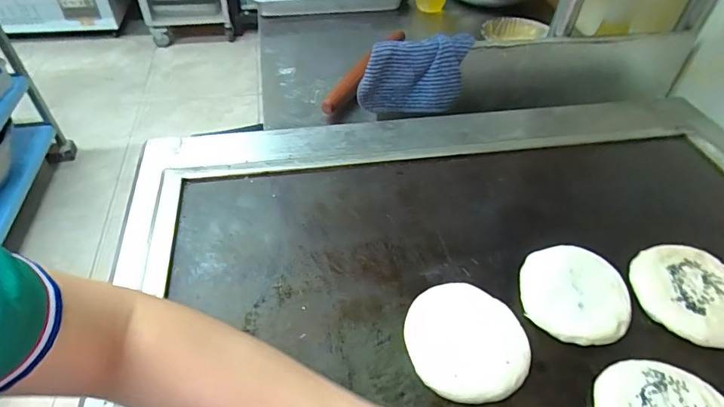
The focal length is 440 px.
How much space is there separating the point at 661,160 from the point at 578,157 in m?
0.136

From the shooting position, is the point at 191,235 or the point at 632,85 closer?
the point at 191,235

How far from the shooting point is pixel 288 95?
2.915ft

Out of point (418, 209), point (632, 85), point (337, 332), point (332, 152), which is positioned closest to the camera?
point (337, 332)

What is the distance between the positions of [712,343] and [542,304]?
0.165 metres

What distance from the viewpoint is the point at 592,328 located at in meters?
0.444

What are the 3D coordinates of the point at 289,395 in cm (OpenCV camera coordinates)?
(-4.9, 13.0, 30.0)

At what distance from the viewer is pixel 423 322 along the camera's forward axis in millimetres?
446

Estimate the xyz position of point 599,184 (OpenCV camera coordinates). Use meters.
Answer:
(0.349, -0.028, 0.651)

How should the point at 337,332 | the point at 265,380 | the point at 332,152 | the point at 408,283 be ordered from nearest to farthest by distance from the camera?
1. the point at 265,380
2. the point at 337,332
3. the point at 408,283
4. the point at 332,152

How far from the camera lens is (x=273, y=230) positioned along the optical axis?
0.544m

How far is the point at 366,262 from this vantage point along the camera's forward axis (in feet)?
1.674

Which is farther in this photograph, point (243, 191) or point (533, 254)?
point (243, 191)

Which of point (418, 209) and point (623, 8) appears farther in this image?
point (623, 8)

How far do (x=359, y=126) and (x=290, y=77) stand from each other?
1.067 feet

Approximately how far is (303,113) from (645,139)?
580 millimetres

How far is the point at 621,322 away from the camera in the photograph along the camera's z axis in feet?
1.481

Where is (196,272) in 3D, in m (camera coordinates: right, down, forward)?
(-0.185, 0.077, 0.497)

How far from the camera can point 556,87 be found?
2.666 ft

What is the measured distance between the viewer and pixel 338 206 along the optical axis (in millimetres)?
576

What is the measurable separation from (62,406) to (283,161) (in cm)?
110.1

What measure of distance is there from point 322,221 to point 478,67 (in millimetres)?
398

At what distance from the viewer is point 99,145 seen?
2.207 m
